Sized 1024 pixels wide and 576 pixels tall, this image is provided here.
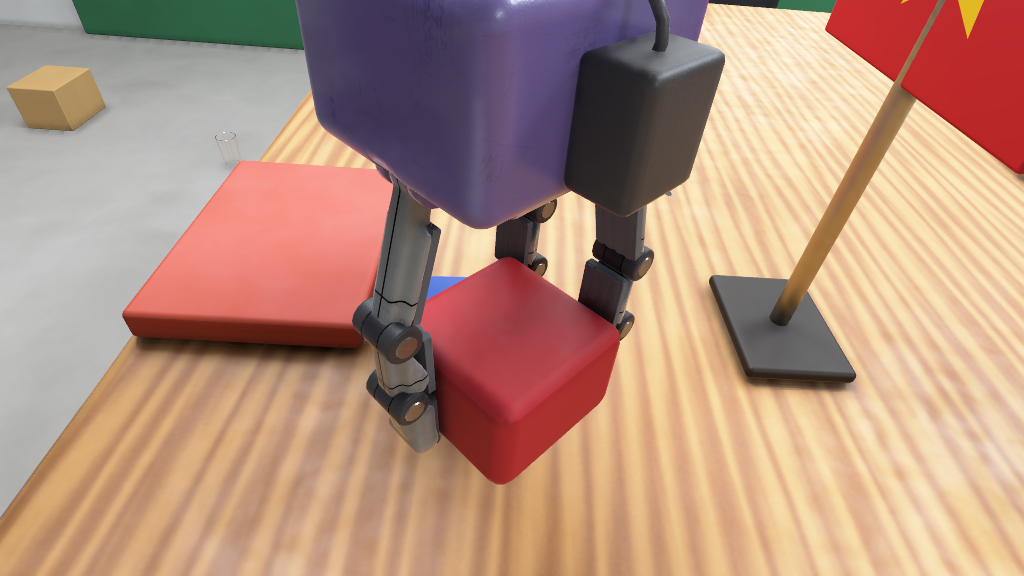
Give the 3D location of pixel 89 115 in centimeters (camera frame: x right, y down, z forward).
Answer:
(-178.0, -72.7, 230.8)

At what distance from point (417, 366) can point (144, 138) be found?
2.579 metres

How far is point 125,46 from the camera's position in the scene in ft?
9.645

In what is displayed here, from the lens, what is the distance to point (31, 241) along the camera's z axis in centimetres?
170.4

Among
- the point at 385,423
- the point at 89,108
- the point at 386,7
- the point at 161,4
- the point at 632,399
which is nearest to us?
the point at 386,7

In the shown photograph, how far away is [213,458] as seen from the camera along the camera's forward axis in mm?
359

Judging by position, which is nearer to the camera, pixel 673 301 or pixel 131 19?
pixel 673 301

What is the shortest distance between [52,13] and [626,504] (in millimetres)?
4081

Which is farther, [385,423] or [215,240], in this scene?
[215,240]

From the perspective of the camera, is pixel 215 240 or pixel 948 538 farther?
pixel 215 240

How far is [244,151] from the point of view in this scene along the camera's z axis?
7.227 feet

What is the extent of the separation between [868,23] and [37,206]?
7.714 feet

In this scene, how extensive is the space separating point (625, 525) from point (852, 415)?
21.2 centimetres

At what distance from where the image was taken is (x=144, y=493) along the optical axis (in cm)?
33.8

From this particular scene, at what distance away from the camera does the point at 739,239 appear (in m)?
0.589

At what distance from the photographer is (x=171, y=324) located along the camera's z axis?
1.366 ft

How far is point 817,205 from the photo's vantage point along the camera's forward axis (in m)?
0.654

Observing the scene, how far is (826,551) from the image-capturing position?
1.118 ft

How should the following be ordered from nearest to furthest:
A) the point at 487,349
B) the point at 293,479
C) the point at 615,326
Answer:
the point at 487,349
the point at 615,326
the point at 293,479

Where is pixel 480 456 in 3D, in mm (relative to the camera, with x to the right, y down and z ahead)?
(-12, 65, 212)

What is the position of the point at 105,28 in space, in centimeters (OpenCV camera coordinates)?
(-223.3, -142.5, 300.9)

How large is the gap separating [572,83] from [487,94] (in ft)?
0.083

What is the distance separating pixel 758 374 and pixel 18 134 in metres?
2.859
